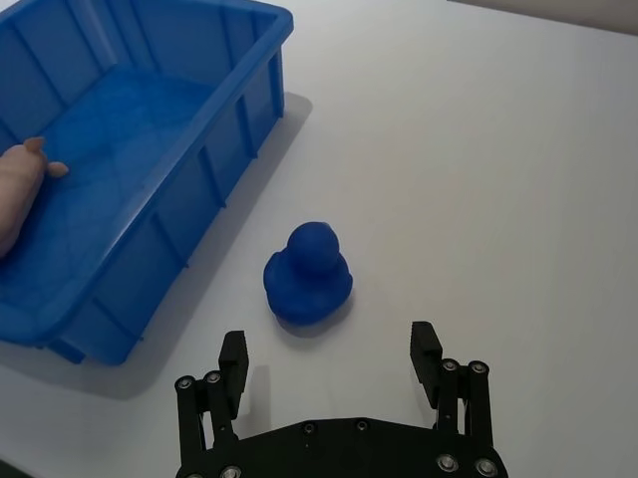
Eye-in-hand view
How far from the camera would you say point (560, 58) is?
Answer: 361 mm.
What is the depth value of the small blue duck-shaped toy at (310, 279)?
Answer: 199 mm.
What is the Euclidean distance between point (65, 75) and the small blue duck-shaped toy at (310, 279)?
Answer: 259 mm.
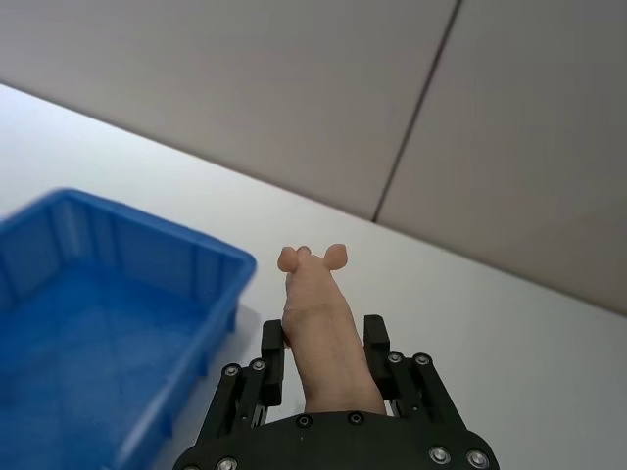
How far from the camera would you say the pale pink doll at (318, 318) is?
Answer: 159 mm.
What is the depth value of point (386, 159)?
Answer: 472 mm.
What is the Euclidean distance between point (487, 324) and the pale pink doll at (318, 318)?
Answer: 323 mm.
